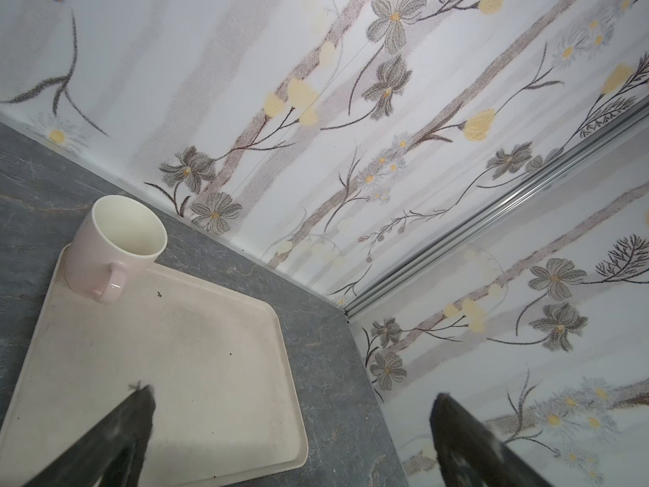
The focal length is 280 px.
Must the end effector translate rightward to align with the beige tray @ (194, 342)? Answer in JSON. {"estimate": false}
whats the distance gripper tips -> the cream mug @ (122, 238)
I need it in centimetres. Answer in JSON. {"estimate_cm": 32.3}
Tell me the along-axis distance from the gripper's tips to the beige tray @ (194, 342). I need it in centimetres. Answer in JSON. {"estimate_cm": 23.4}
